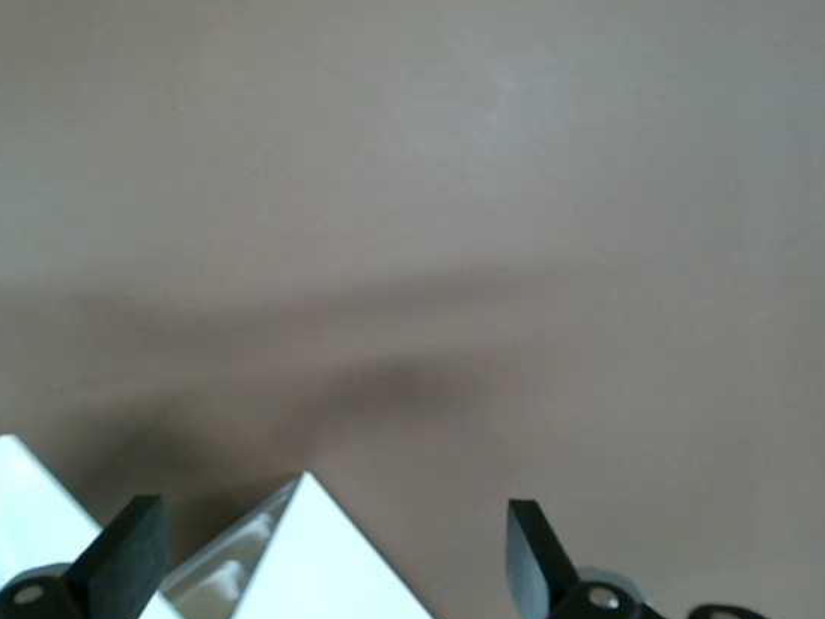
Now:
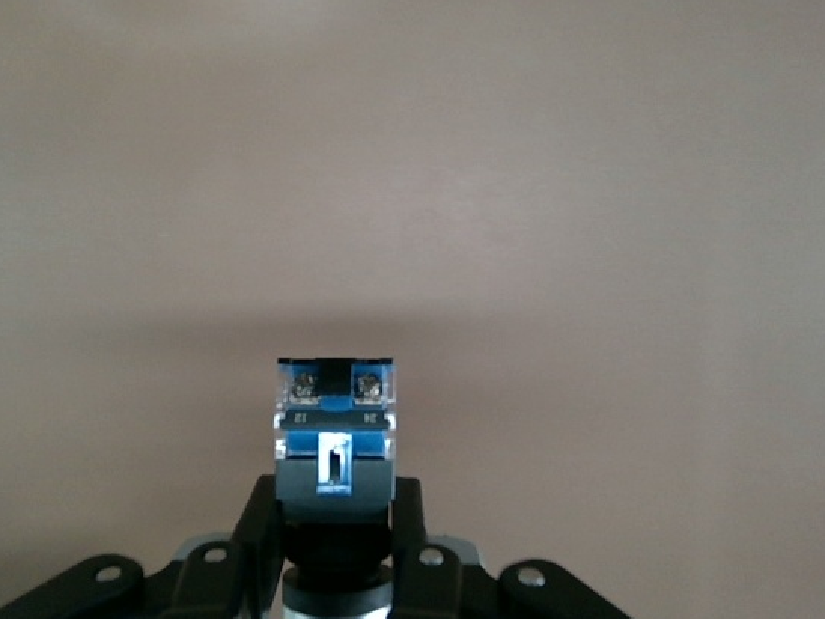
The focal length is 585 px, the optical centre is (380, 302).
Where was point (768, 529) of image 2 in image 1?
[821, 305]
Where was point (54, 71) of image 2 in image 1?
out of view
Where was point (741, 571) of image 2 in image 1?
[796, 352]
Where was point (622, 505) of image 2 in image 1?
[663, 302]
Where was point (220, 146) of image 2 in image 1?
[209, 8]
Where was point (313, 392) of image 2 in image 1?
moved
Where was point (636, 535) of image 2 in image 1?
[681, 331]
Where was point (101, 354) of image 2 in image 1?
[138, 235]
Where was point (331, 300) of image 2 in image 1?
[342, 143]
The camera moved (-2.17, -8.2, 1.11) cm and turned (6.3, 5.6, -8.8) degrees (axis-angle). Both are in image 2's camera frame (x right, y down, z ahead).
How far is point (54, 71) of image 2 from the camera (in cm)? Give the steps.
Match in image 1: out of view, so can't triangulate
Depth ≈ 46.0 cm
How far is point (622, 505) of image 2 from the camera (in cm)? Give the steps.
Match in image 1: (663, 302)
Lens distortion: small
Corrected for the turn = (663, 302) rotated by (-6.3, -5.6, 8.8) degrees = (590, 403)
Parallax in y = 403 − 505 = -102 px
Pixels from centre = 403 − 302 = 101 px
Depth = (focal length × move down − pixels from centre × move ahead) ÷ parallax = (585 × (-8.2) − 101 × 1.11) ÷ (-102) = (-4797 − 112.11) ÷ (-102) = -4909.11 ÷ (-102) = 48.1 cm
